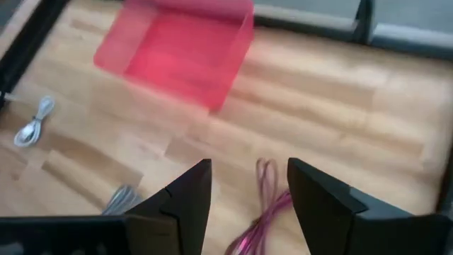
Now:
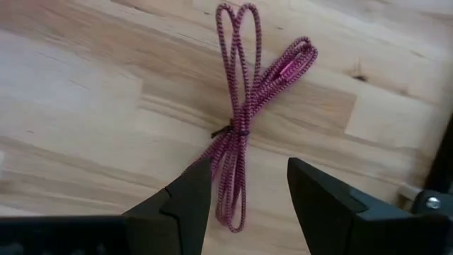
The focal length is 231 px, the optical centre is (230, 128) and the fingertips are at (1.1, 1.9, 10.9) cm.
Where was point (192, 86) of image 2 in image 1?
[242, 192]
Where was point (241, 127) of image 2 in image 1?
[266, 218]
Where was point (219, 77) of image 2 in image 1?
[255, 189]
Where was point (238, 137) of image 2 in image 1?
[263, 224]
